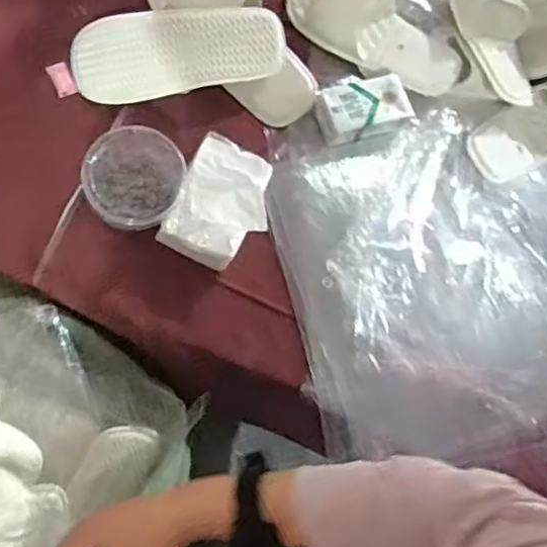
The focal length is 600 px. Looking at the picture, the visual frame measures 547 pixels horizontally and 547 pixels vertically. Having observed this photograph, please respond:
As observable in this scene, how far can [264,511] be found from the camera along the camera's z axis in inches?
18.82

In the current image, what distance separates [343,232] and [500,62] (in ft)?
0.977

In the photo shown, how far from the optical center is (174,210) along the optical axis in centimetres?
65.1

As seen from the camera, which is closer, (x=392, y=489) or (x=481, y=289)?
(x=392, y=489)

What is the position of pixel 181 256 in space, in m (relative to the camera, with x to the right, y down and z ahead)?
(-0.111, -0.022, 0.686)

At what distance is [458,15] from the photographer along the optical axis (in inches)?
31.29

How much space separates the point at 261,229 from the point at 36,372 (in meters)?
0.286

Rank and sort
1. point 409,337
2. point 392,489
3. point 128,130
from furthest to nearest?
point 409,337
point 128,130
point 392,489

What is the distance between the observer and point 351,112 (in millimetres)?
745

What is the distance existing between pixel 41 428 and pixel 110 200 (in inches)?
10.95

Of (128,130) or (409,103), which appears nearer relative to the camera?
(128,130)

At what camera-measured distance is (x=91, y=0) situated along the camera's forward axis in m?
0.722

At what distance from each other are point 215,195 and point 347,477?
319 mm

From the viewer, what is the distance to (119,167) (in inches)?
26.13

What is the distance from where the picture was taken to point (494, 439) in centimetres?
75.0

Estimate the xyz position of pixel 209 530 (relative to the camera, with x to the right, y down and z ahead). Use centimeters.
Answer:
(-5.4, 19.1, 48.1)

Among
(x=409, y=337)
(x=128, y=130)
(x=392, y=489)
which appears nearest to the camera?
(x=392, y=489)

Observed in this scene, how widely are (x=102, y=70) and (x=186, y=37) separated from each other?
112 mm

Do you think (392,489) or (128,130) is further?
(128,130)

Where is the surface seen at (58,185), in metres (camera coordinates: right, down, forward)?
(-0.277, -0.113, 0.722)

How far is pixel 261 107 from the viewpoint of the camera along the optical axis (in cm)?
76.2

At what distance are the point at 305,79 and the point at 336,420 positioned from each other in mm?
406

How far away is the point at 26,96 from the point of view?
687mm
